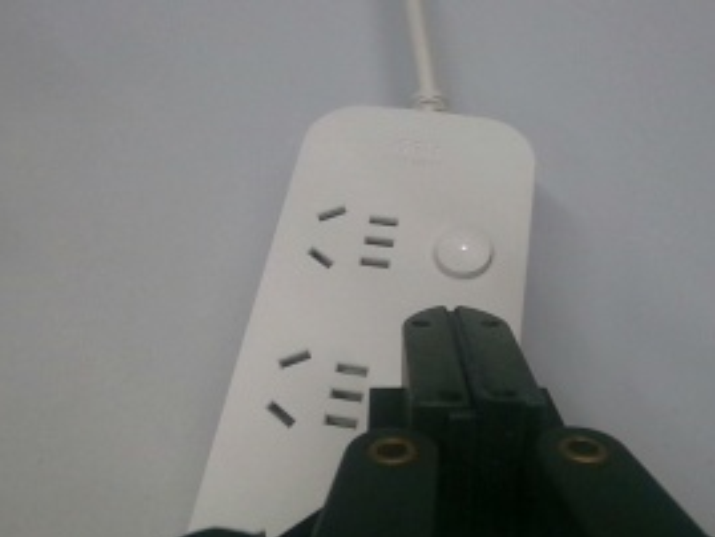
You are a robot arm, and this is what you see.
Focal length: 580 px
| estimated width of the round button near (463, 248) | 0.5 in. |
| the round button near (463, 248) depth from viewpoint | 5.8 in. |
